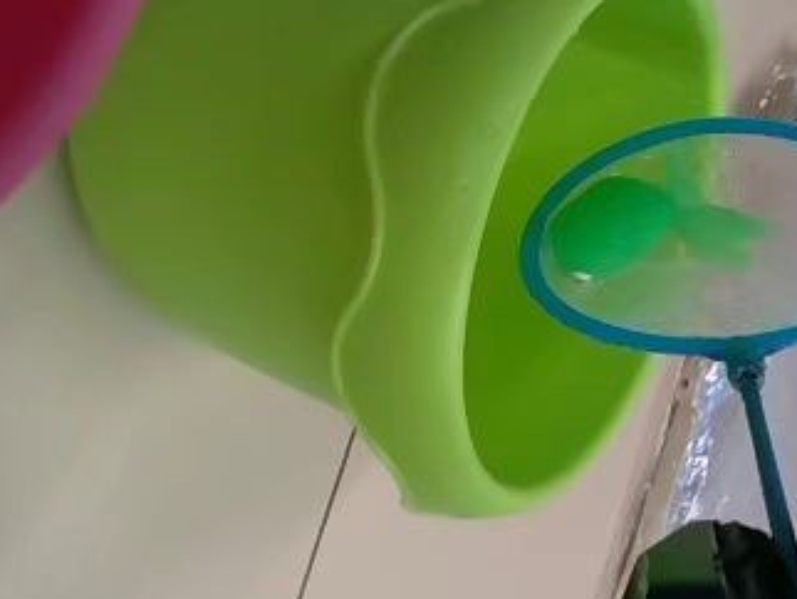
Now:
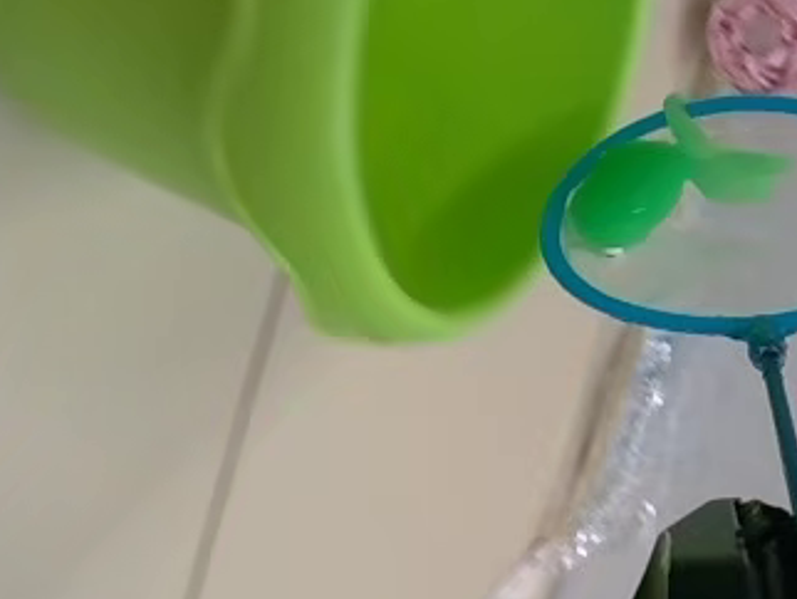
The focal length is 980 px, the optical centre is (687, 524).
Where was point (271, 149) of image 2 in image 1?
[383, 367]
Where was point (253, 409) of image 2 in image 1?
[323, 550]
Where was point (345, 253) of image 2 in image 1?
[443, 451]
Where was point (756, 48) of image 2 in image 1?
hidden
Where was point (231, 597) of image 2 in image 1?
out of view
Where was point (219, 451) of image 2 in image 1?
[290, 591]
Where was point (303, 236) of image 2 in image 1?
[406, 437]
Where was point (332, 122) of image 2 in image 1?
[441, 345]
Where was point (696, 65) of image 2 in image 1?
hidden
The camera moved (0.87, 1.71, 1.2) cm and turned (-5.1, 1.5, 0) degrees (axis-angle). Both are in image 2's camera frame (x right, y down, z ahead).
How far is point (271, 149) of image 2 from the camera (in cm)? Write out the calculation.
Match in image 1: (383, 367)
Lens distortion: small
Without the rotation = (383, 367) rotated by (5.1, -1.5, 0) degrees = (349, 274)
Parallax in y = 274 - 149 = 125 px
Pixels from centre = 274 - 524 = -250 px
Depth = (focal length * move down - pixels from centre * move ahead) / parallax = (980 * 1.71 - (-250) * 1.2) / 125 = (1675.8 - (-300)) / 125 = 1975.8 / 125 = 15.8 cm
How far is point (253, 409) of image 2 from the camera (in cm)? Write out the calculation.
Match in image 1: (323, 550)
Lens distortion: small
Without the rotation = (323, 550) rotated by (5.1, -1.5, 0) degrees = (293, 462)
Parallax in y = 462 - 409 = 53 px
Pixels from centre = 462 - 524 = -62 px
Depth = (focal length * move down - pixels from centre * move ahead) / parallax = (980 * 1.71 - (-62) * 1.2) / 53 = (1675.8 - (-74.4)) / 53 = 1750.2 / 53 = 33.0 cm
